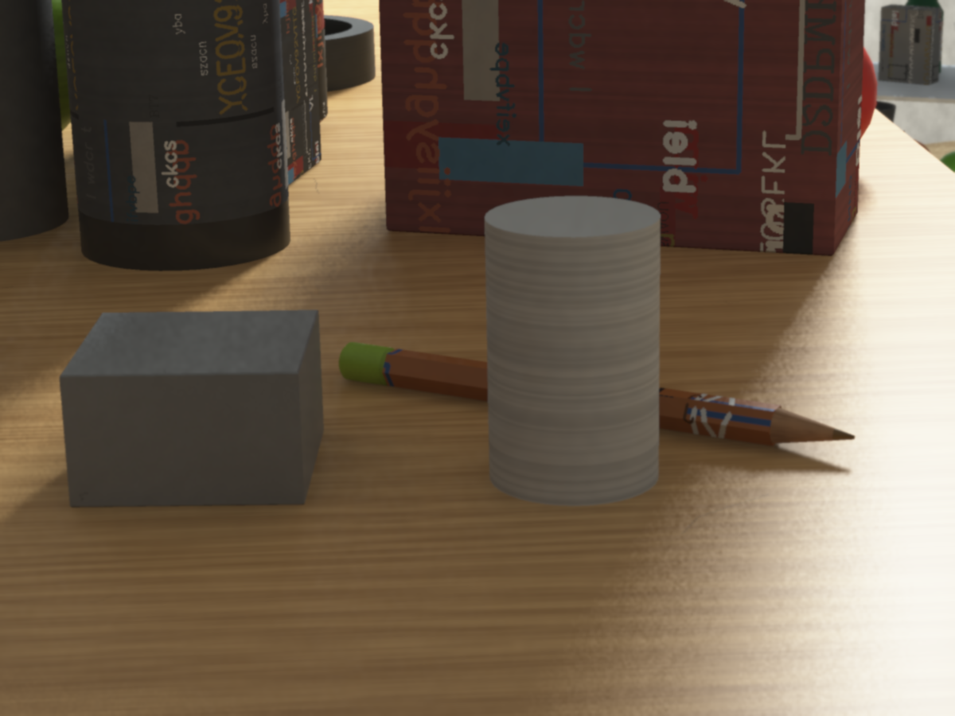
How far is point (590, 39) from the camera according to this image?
66.2cm

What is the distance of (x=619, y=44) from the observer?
659 millimetres

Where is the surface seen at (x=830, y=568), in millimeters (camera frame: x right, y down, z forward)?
(72, 43, 423)

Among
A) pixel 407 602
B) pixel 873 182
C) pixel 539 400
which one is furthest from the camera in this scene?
pixel 873 182

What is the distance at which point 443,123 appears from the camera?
68.5cm

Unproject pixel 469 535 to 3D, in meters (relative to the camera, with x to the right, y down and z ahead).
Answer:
(-0.002, 0.038, 0.444)

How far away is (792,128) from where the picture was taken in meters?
0.651

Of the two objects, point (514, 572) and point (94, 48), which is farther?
point (94, 48)

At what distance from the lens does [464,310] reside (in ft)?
1.997

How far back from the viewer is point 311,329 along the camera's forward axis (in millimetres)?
485

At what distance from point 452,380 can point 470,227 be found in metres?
0.172

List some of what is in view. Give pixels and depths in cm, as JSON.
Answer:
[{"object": "block", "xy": [193, 409], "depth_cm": 45.6}]

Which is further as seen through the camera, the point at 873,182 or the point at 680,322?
the point at 873,182

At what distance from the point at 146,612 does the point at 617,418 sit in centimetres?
11.2

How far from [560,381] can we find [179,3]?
24.1 centimetres

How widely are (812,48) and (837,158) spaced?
0.117 feet

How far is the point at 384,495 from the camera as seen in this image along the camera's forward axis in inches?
18.40

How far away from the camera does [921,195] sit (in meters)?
0.738
